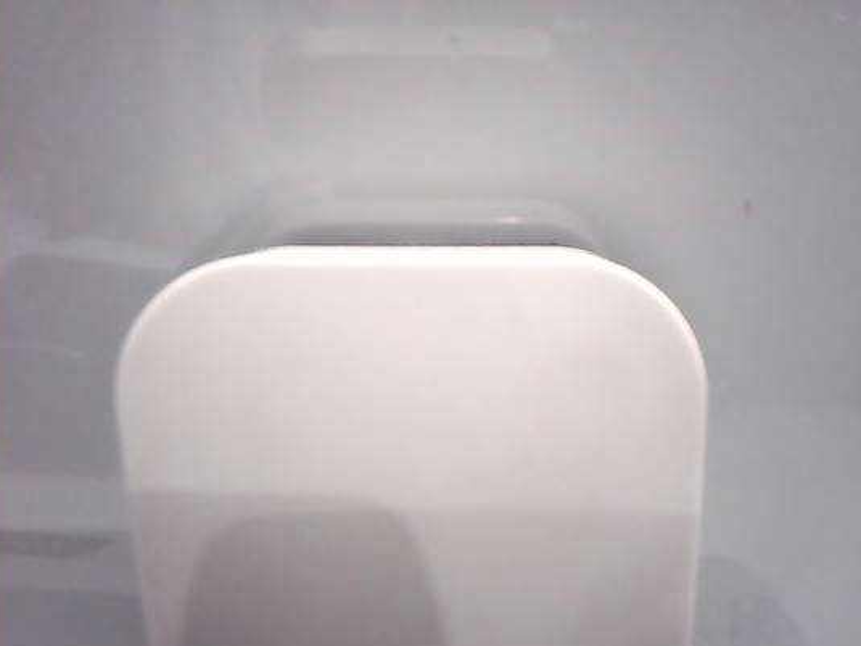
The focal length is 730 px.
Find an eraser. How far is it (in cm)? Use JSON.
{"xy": [416, 501], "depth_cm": 7.3}
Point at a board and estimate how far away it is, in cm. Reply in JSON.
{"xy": [855, 242], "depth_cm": 10.4}
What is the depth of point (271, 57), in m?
0.092
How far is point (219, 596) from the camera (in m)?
0.075
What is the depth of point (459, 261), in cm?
6.8
